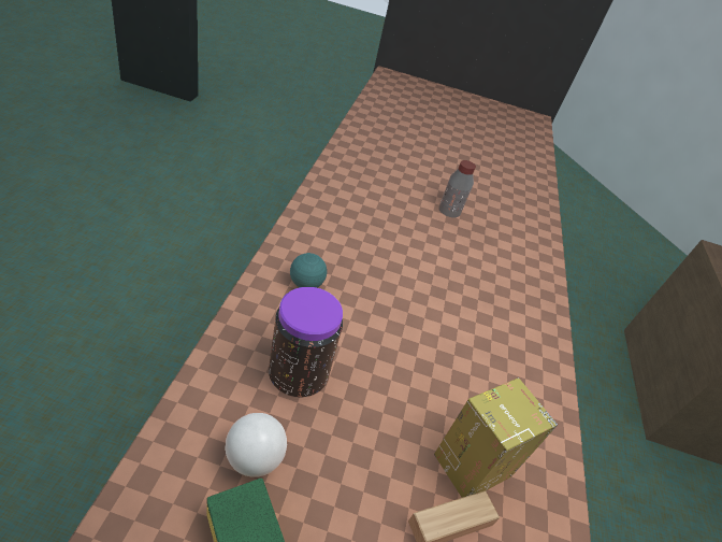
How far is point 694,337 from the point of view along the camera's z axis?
168.5 cm

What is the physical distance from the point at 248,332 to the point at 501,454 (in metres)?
0.365

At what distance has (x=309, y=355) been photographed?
584 mm

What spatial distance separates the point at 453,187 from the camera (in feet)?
3.192

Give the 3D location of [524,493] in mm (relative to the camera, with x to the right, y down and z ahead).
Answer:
(197, 267, 618)

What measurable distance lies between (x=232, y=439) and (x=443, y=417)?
0.279 m

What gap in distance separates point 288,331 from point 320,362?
0.061 metres

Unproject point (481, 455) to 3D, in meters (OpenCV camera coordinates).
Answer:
(0.128, 0.196, 0.546)

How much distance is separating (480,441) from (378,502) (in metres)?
0.136

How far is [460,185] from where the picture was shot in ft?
3.162

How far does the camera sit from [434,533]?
535mm

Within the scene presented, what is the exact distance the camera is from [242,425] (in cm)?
53.9

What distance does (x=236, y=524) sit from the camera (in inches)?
19.26

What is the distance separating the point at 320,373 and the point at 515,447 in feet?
0.770

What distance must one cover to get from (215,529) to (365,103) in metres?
1.081

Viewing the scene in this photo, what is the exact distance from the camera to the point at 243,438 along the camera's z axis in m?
0.528

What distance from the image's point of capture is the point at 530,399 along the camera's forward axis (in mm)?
562

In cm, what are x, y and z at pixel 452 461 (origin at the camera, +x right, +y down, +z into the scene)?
(10.7, 22.2, 59.6)
